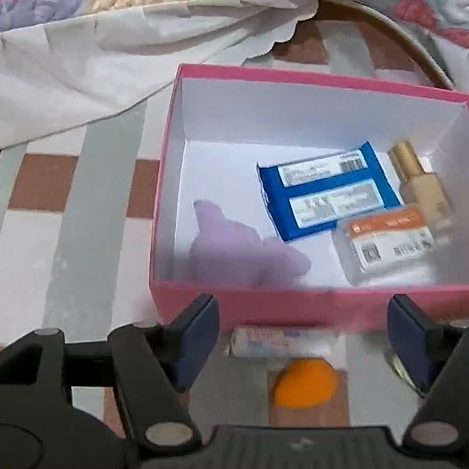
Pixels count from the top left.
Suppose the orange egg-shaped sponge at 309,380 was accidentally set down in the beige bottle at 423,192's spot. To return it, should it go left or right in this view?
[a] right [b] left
[b]
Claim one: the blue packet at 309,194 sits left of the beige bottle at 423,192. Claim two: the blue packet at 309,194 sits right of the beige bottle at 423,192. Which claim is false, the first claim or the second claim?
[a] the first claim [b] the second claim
[b]
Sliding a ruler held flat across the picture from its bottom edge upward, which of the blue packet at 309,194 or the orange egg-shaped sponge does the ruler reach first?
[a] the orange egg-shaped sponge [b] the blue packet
[a]
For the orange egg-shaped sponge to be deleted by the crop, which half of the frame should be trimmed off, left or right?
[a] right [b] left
[a]
